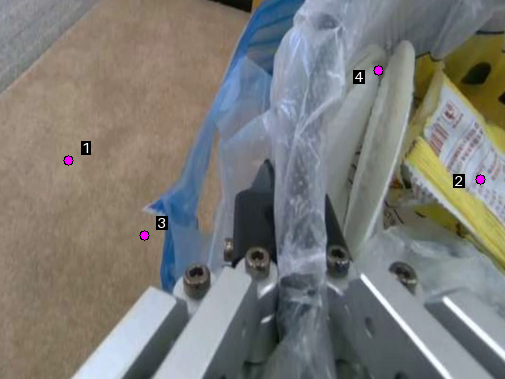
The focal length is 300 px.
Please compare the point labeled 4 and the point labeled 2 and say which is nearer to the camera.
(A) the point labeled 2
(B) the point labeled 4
B
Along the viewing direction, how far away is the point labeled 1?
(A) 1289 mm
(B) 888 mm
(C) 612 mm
C
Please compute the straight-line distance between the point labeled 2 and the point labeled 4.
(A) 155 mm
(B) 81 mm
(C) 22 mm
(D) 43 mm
B
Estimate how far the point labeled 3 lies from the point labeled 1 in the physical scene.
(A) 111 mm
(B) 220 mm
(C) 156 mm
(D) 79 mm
B
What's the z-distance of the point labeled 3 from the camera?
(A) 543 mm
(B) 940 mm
A
